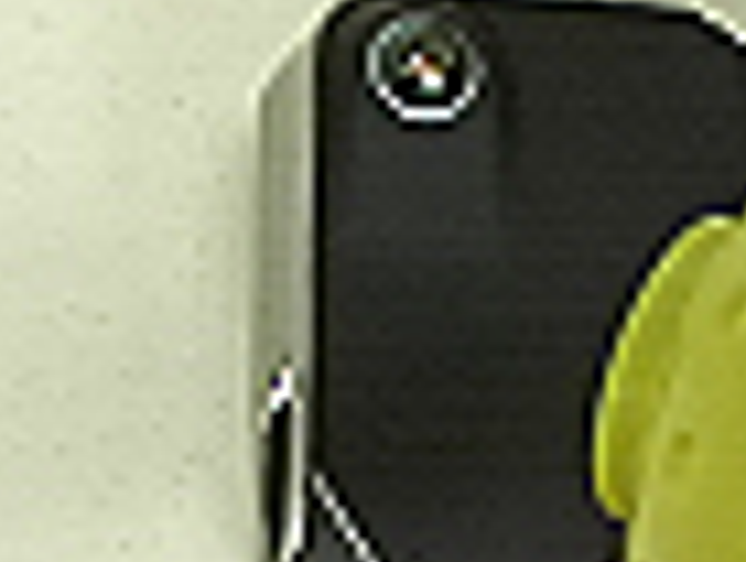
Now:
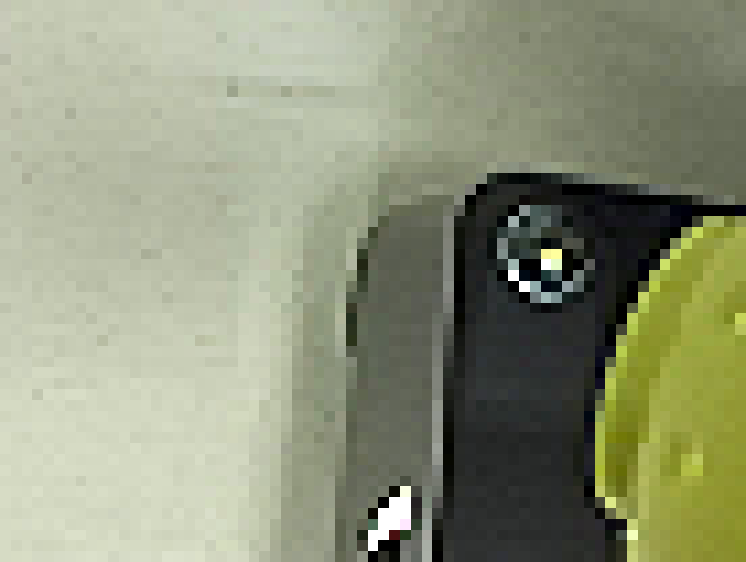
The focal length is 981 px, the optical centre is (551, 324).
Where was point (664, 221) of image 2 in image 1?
[573, 24]
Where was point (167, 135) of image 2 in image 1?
[67, 38]
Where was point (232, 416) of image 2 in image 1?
[171, 331]
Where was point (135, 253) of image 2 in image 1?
[46, 169]
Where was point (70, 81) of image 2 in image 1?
out of view
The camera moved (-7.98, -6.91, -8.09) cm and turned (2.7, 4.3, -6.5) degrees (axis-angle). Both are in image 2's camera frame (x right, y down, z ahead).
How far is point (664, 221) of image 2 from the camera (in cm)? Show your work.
In image 1: (573, 24)
Lens distortion: small
Corrected for the turn = (573, 24) rotated by (-2.7, -4.3, 6.5) degrees = (530, 74)
Parallax in y = 74 − 221 = -147 px
Pixels from centre = 74 − 324 = -250 px
Depth = (focal length × move down − pixels from centre × move ahead) / parallax = (981 × (-6.91) − (-250) × (-8.09)) / (-147) = (-6778.71 − 2022.5) / (-147) = -8801.21 / (-147) = 59.9 cm
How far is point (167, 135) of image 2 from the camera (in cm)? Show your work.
In image 1: (67, 38)
Lens distortion: small
Corrected for the turn = (67, 38) rotated by (-2.7, -4.3, 6.5) degrees = (14, 19)
Parallax in x = 14 − 167 = -153 px
Pixels from centre = 14 − 551 = -537 px
Depth = (focal length × move right − pixels from centre × move ahead) / parallax = (981 × (-7.98) − (-537) × (-8.09)) / (-153) = (-7828.38 − 4344.33) / (-153) = -12172.71 / (-153) = 79.6 cm
